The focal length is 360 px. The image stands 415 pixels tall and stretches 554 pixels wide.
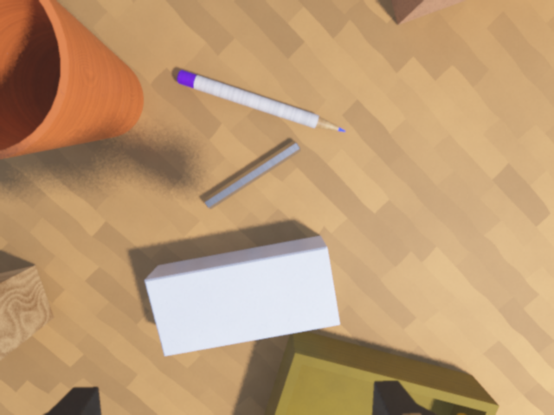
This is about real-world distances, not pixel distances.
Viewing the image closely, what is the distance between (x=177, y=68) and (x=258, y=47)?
5.6cm

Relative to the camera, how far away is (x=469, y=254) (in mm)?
268

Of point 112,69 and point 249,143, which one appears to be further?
point 249,143

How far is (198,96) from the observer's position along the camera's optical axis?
245 mm

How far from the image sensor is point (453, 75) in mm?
246

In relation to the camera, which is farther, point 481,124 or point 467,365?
point 467,365

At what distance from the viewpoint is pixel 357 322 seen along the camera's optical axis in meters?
0.275

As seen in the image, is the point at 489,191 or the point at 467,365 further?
the point at 467,365

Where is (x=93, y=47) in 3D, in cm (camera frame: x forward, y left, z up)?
(16.1, 8.3, 7.2)

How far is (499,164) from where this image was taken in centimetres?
25.7

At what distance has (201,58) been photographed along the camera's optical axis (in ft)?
0.789

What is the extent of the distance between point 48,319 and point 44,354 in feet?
0.113

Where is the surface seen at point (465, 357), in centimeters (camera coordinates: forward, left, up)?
(28.2, -14.8, -11.8)

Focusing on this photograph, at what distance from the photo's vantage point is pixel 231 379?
281 mm

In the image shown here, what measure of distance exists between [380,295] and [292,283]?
0.079 metres

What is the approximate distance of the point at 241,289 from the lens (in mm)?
236

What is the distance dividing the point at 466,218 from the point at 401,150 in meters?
0.071
